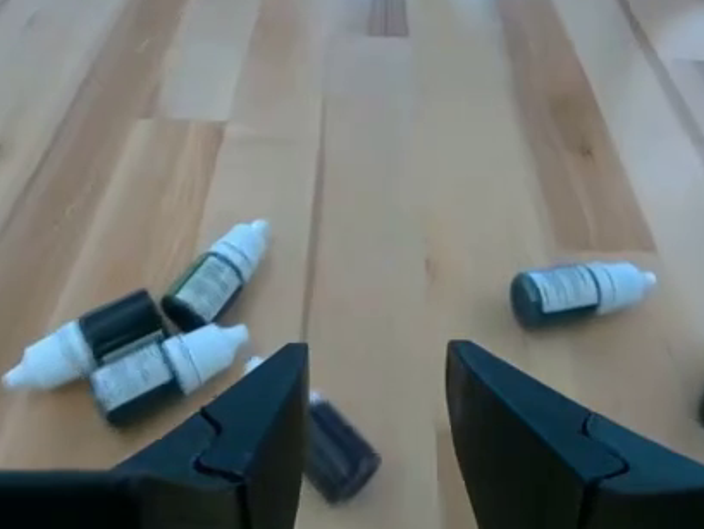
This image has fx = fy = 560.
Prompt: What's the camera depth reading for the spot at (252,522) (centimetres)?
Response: 6.2

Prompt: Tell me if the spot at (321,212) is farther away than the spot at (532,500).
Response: yes

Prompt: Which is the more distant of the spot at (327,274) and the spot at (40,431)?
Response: spot at (327,274)

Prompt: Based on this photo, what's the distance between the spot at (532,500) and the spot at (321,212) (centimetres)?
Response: 16.7

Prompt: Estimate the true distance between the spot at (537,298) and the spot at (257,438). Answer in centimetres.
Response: 13.5

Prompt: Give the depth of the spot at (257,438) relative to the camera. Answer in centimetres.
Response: 6.7

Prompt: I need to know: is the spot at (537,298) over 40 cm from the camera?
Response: no

